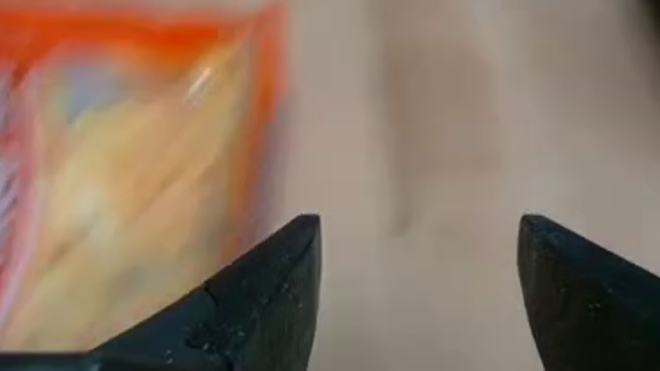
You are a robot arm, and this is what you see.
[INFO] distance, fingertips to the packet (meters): 0.11
